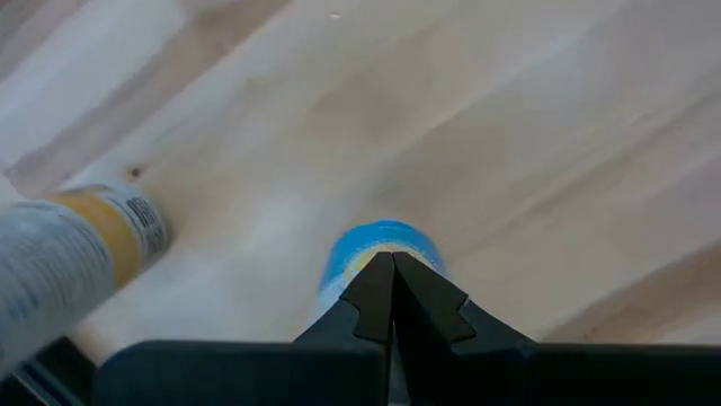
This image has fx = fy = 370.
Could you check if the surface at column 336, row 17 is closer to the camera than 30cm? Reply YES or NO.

YES

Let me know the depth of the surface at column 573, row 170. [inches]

7.4in

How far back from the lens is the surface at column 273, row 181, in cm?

19.8cm

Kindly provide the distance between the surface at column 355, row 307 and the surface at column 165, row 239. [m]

0.174m

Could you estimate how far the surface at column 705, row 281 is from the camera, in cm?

20.3cm

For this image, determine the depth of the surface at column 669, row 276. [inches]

8.0in

